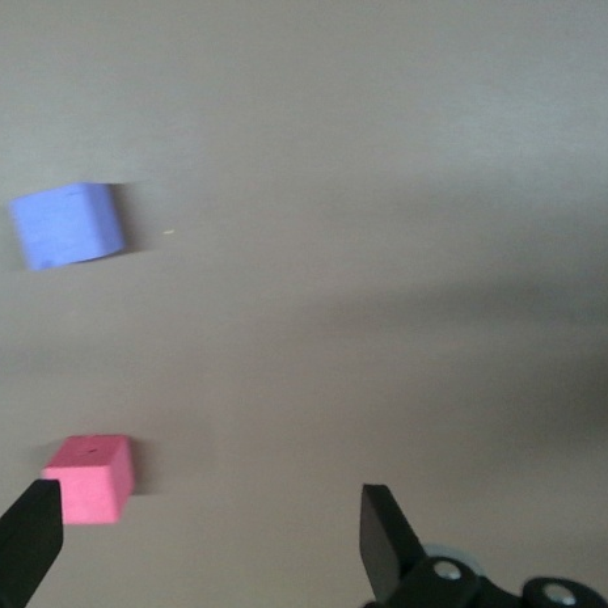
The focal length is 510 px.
- Are my fingertips within 4.8 in of the purple-blue block at (66,226)? True or false?
- False
- What lateral offset do the fingertips have to make up to be aligned with the pinkish-red block at (92,478)?
- Left: 5.0 in
- find the forward offset of the pinkish-red block at (92,478) from the fingertips along the gripper's pointing direction
- About 11.1 in
